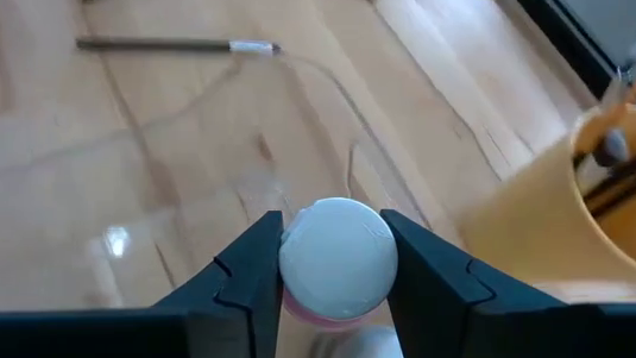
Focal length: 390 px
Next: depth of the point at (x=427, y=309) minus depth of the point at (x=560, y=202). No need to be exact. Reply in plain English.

That's about -4 inches.

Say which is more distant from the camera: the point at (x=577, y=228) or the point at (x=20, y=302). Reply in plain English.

That would be the point at (x=20, y=302).

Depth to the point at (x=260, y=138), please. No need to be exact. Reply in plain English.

10 inches.

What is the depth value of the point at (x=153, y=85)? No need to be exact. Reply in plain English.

10 inches from the camera.

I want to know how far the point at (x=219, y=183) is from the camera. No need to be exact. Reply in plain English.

About 9 inches from the camera.

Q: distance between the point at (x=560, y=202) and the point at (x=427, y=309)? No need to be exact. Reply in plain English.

Straight line: 5 inches.

